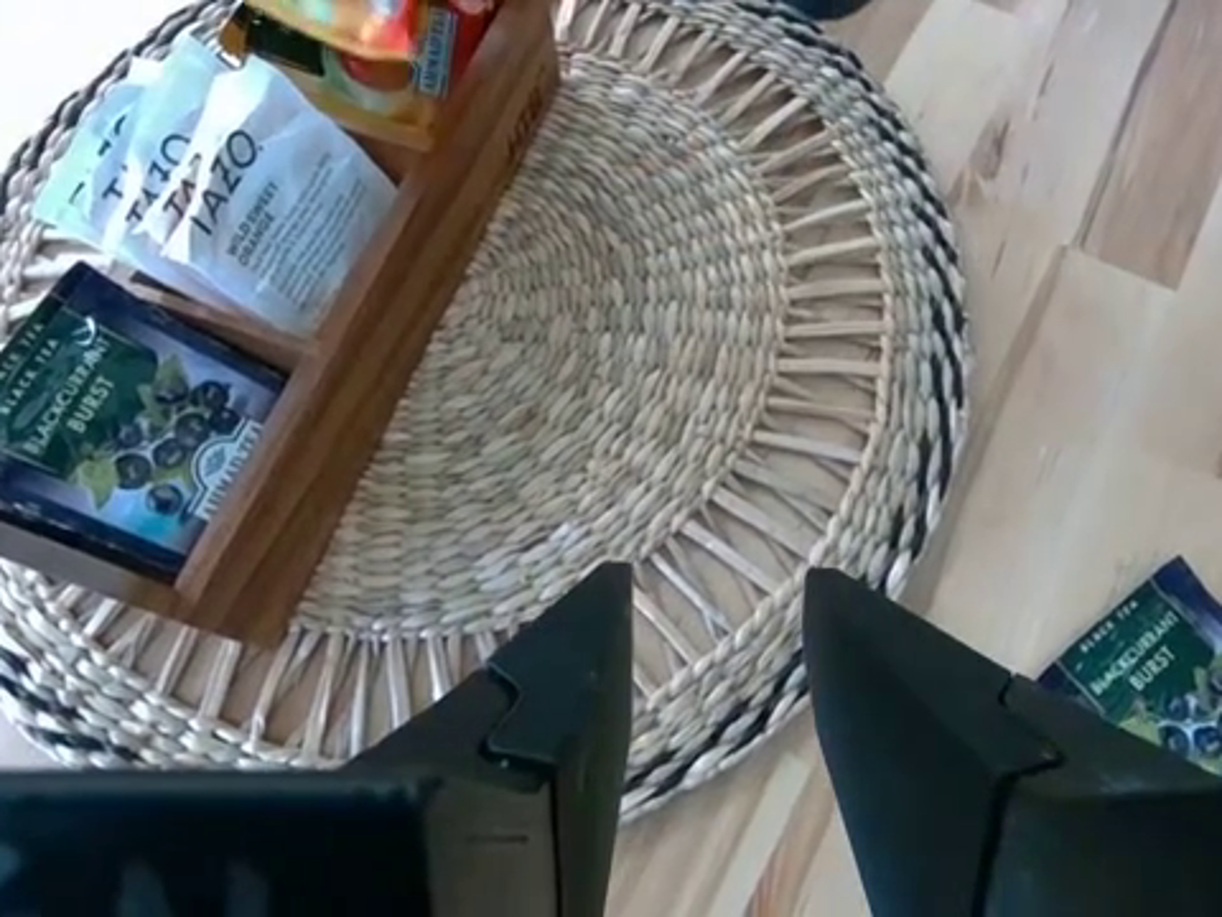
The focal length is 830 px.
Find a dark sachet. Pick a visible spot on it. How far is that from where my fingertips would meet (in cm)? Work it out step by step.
Where the fingertips would meet: at (735, 610), depth ≈ 11.0 cm
Dark sachet: at (92, 421), depth ≈ 22.3 cm
Forward = object depth - fingertip depth = 22.3 - 11.0 = 11.3 cm
Right of the fingertips ≈ -16.5 cm
Down from the fingertips ≈ -3.1 cm
Distance = sqrt(forward^2 + right^2 + down^2) = sqrt(11.3^2 + (-16.5)^2 + (-3.1)^2) = 20.2 cm
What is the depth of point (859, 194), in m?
0.31
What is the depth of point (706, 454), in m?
0.27
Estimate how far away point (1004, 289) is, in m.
0.30
